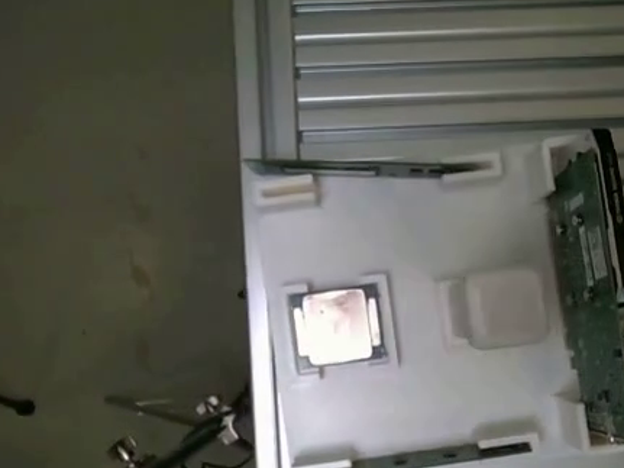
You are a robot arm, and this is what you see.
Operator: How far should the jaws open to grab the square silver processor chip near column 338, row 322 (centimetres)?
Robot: 5.0 centimetres
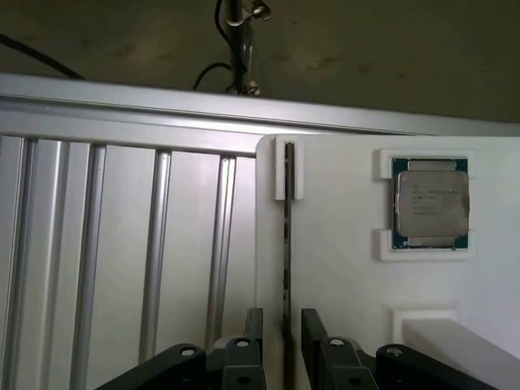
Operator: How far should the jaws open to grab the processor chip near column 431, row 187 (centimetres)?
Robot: 4.3 centimetres
